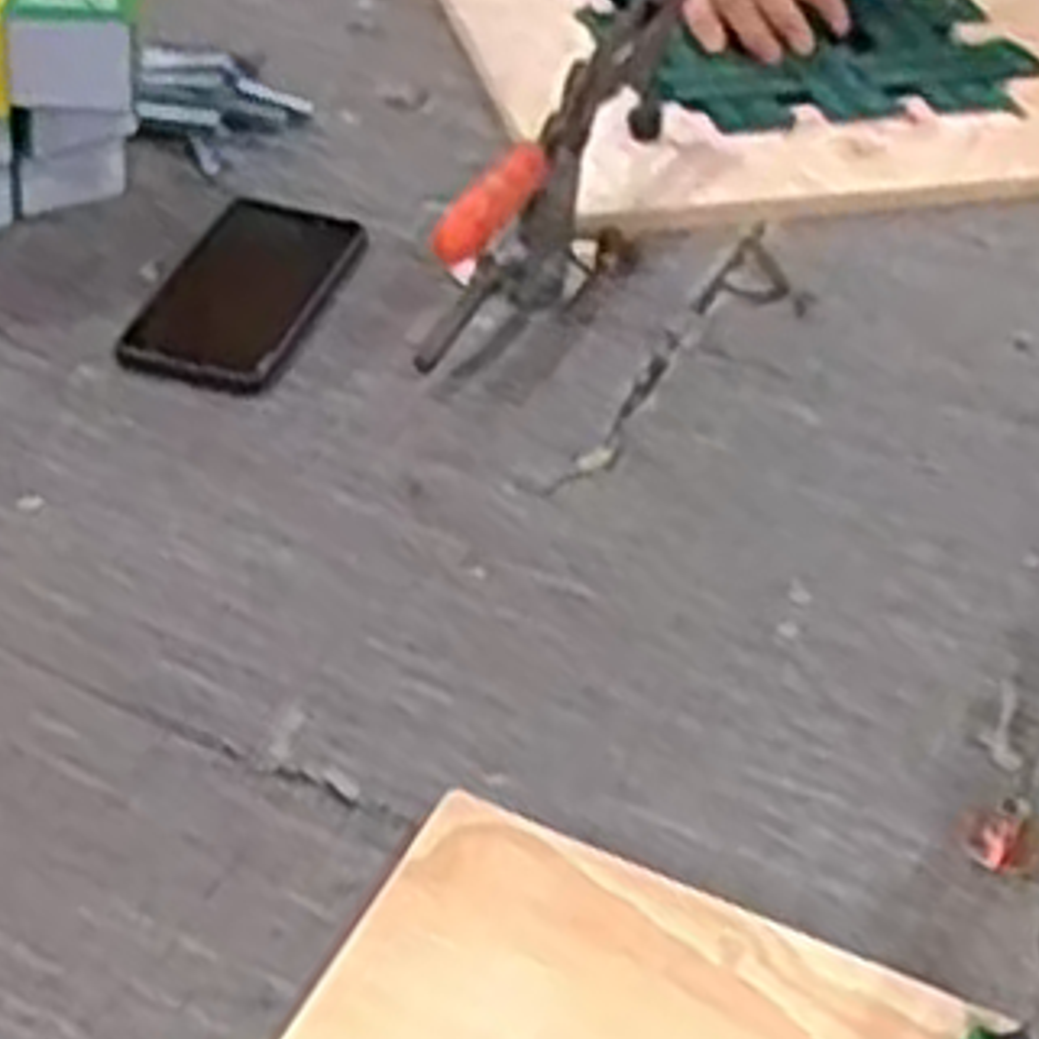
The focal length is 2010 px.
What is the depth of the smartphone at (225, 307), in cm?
100.8
